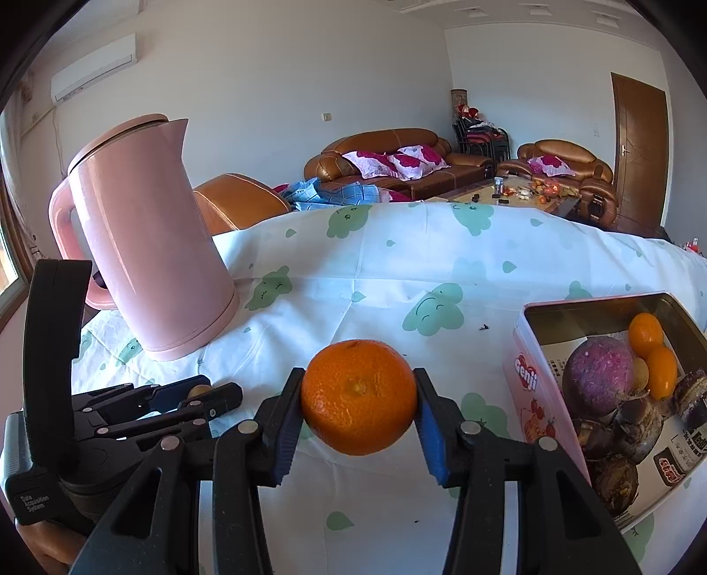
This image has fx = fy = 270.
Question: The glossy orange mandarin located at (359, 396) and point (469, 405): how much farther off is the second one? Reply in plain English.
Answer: The offset in depth of point (469, 405) relative to the glossy orange mandarin located at (359, 396) is 0.065m.

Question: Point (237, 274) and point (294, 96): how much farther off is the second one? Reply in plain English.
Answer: The offset in depth of point (294, 96) relative to point (237, 274) is 1.668m.

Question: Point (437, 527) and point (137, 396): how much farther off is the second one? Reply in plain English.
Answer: The offset in depth of point (137, 396) relative to point (437, 527) is 0.036m.

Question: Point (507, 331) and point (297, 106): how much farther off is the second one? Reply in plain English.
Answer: The offset in depth of point (297, 106) relative to point (507, 331) is 1.854m.

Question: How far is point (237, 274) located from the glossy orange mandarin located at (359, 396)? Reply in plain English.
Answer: Point (237, 274) and the glossy orange mandarin located at (359, 396) sit about 0.284m from each other.

